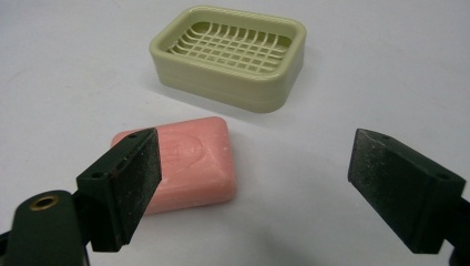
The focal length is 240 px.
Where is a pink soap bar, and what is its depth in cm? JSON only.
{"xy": [197, 184], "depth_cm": 13.3}
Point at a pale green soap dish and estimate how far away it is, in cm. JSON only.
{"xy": [227, 52], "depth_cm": 21.5}
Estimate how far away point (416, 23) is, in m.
0.244
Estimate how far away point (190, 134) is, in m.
0.149
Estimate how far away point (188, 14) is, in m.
0.231
